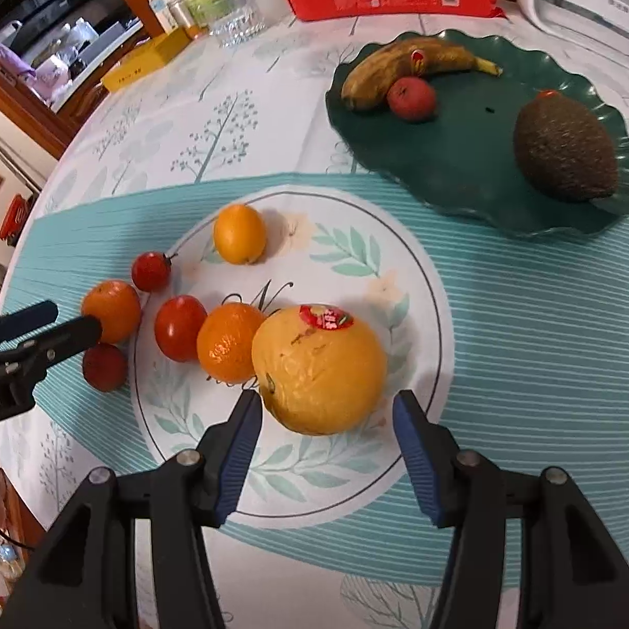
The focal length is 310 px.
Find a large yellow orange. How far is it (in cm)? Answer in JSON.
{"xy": [318, 361], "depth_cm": 10.4}
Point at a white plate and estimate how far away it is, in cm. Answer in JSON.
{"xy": [335, 250], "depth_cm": 17.3}
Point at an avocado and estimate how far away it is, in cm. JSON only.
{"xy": [563, 148], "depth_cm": 10.6}
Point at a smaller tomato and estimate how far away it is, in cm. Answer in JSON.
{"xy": [178, 319], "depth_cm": 15.5}
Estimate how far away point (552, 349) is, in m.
0.13
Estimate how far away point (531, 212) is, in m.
0.14
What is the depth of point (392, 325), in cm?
15.4
